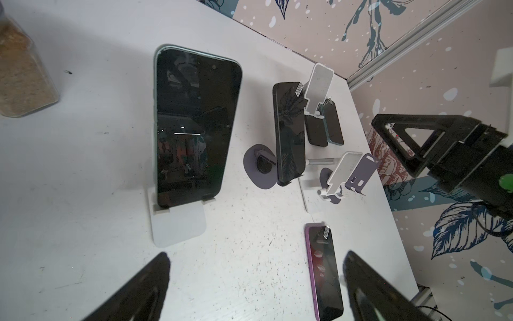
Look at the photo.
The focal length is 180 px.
Q1. Is a small rightward camera yaw a good way to centre the white phone stand at [177, 225]?
A1. No.

Q2. To hide the part of the white phone stand at [177, 225], which half of the photo should you cover, the left or right?
A2. Left.

